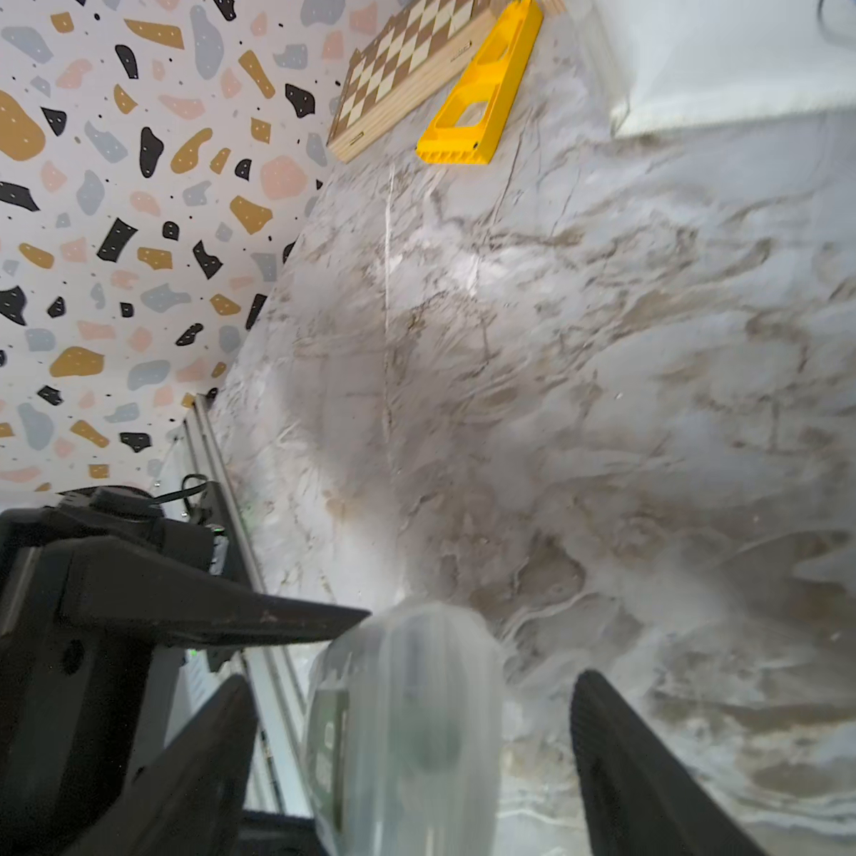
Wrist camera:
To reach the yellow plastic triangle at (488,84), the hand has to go right.
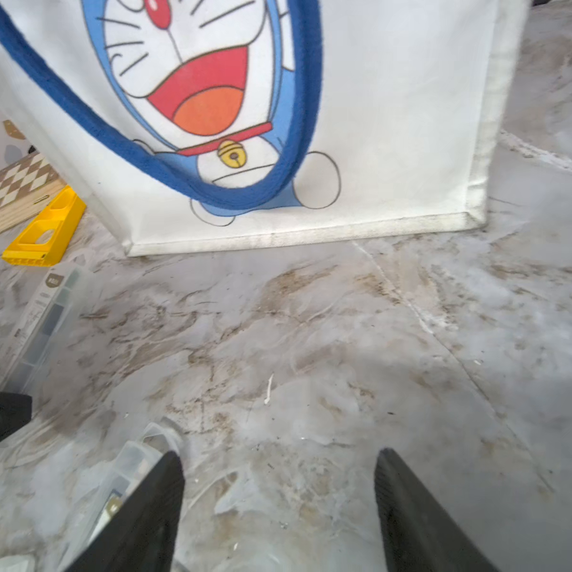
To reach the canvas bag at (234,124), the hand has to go left.
